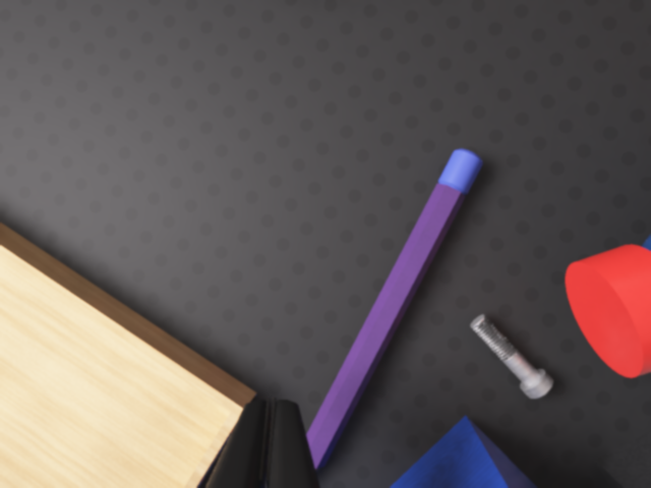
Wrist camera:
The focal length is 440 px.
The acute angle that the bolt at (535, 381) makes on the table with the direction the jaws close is 47°.
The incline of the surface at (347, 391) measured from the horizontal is 0°.
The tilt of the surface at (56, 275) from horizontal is 90°.
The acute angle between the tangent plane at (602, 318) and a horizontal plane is 90°.
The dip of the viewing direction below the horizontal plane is 84°.
